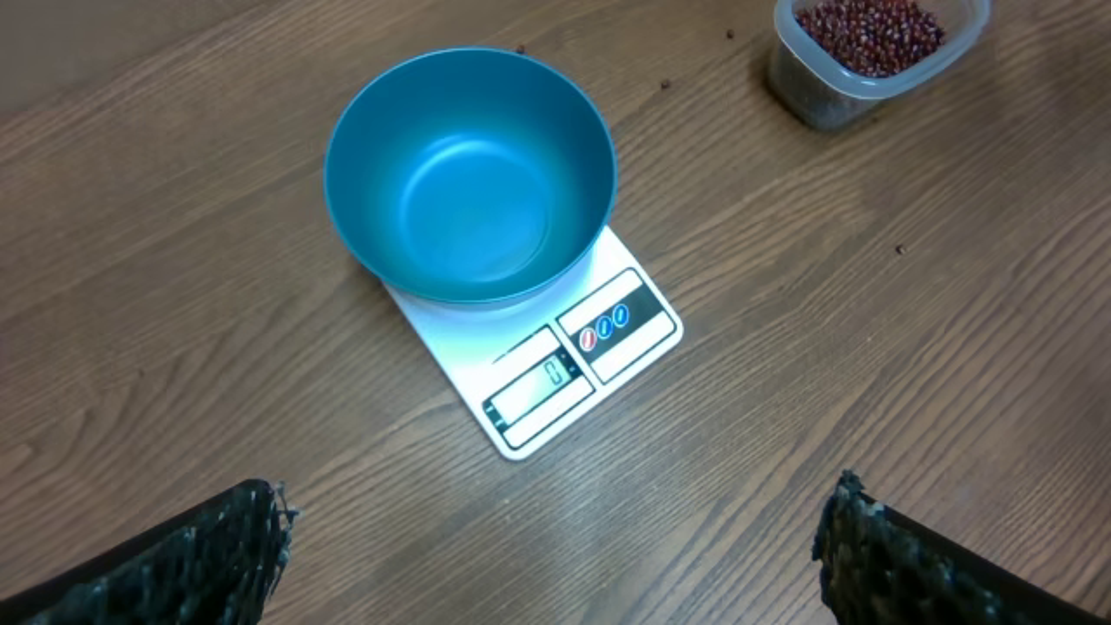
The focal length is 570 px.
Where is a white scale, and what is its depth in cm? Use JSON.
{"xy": [539, 355], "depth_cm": 37.5}
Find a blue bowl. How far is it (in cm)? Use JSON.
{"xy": [473, 158], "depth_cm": 39.4}
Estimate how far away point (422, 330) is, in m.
0.375
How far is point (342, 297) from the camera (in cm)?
40.0
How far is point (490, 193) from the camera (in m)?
0.388
